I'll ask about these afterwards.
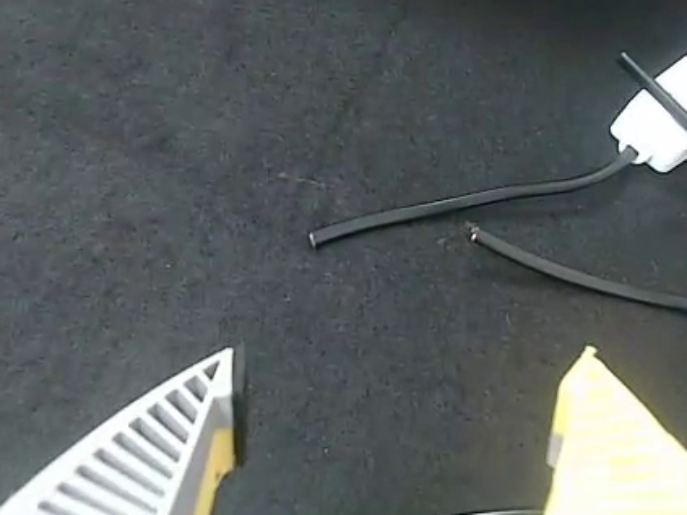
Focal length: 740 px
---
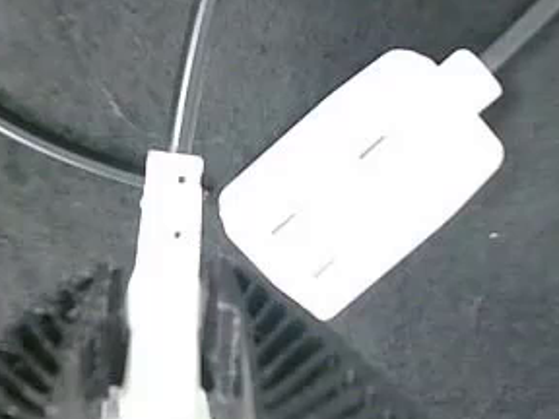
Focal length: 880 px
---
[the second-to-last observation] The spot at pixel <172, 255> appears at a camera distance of 22.9 cm.
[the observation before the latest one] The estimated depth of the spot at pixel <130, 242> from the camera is 22.8 cm.
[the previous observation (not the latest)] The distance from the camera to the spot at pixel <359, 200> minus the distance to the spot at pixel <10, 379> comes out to 5.5 cm.
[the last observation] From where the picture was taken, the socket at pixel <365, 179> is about 17.8 cm away.
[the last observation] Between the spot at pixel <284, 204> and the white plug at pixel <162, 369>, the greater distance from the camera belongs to the spot at pixel <284, 204>.
